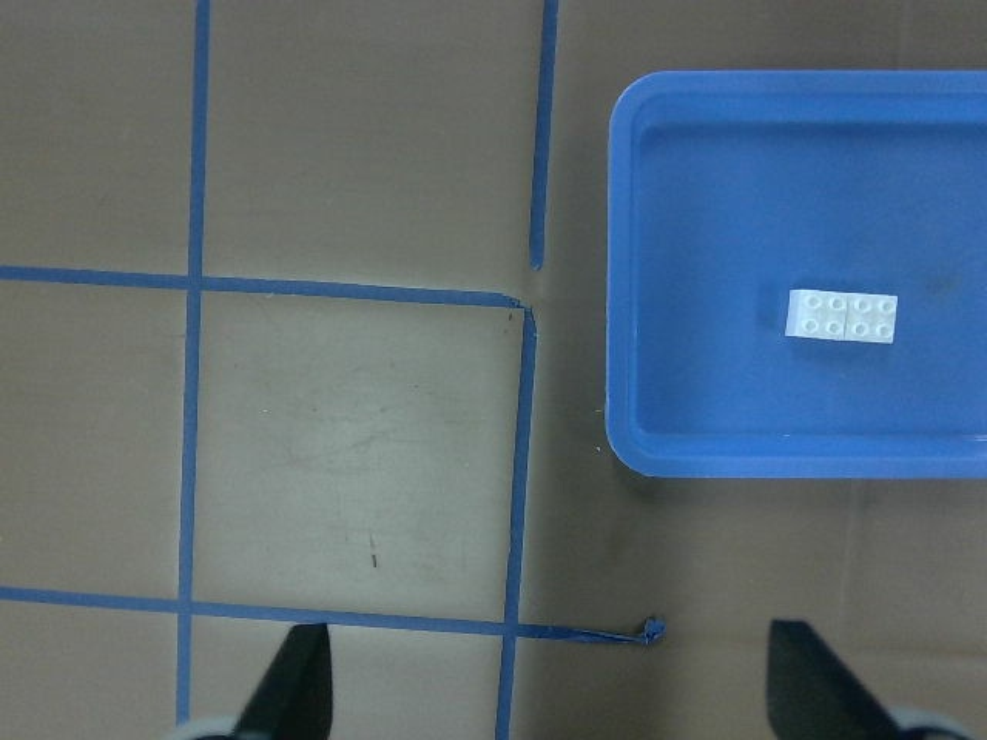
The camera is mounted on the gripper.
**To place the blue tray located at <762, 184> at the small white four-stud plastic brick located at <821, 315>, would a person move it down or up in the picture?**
Down.

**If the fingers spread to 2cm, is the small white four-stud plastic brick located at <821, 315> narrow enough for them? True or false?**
False.

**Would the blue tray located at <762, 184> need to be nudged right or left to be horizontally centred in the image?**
Left.

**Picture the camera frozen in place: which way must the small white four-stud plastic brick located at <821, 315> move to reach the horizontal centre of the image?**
Left.

